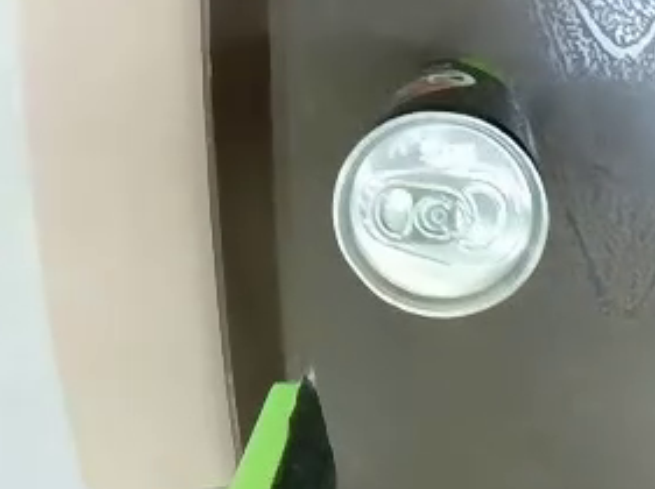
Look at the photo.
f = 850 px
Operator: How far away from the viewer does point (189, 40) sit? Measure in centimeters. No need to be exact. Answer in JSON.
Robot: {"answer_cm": 32}
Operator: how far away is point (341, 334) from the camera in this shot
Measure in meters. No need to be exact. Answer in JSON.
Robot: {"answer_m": 0.35}
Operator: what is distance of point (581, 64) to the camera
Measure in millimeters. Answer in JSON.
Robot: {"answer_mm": 296}
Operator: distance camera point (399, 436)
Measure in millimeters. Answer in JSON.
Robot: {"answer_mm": 365}
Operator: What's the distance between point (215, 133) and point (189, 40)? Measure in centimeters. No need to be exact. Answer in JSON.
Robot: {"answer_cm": 4}
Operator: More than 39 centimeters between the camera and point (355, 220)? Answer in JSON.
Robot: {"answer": false}
